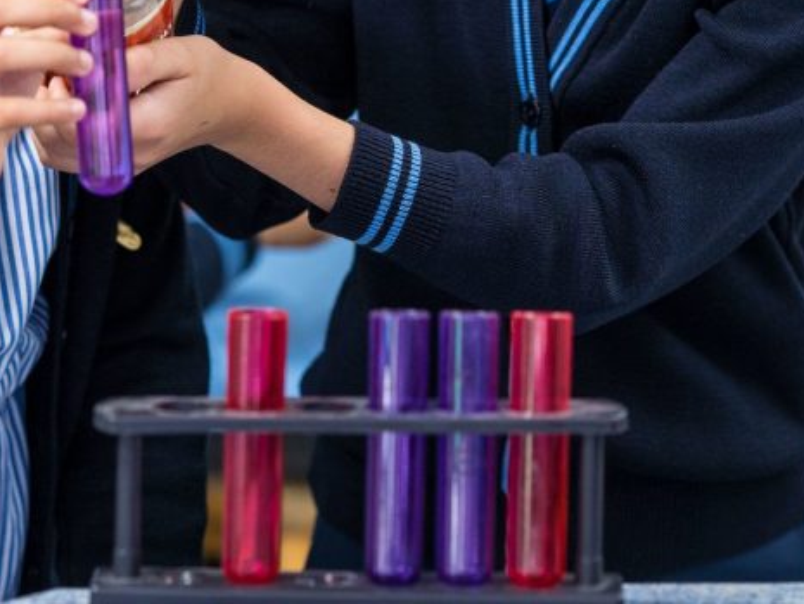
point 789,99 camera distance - 149 cm
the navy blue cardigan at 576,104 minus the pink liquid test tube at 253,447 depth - 33 cm
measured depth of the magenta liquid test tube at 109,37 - 123 cm
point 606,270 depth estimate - 142 cm
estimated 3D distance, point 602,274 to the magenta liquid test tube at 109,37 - 32 cm
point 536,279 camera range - 141 cm
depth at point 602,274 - 142 cm
